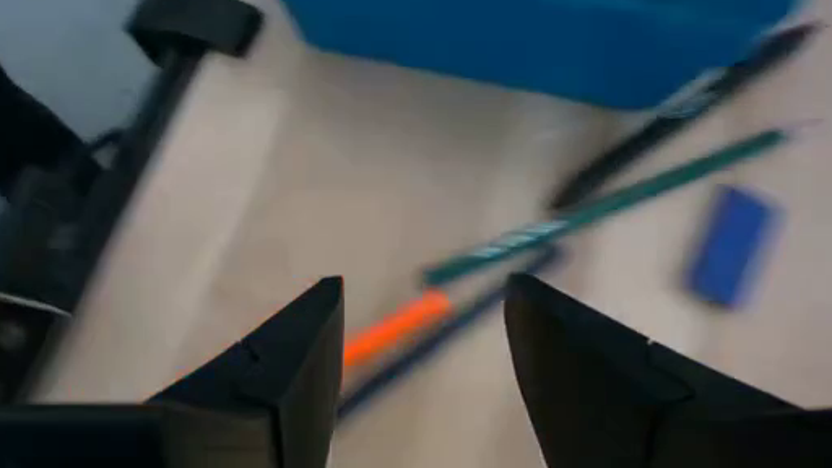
1. To give the green pencil @ (615, 203) more sideways clearance from the orange pencil @ (395, 329), which way should the green pencil @ (615, 203) be slid in the image, left or right?
Right
2. Drawing a vertical line through the orange pencil @ (395, 329), how many of the blue eraser @ (730, 242) and the orange pencil @ (395, 329) lie strictly to its left in the picture: one or none?
None
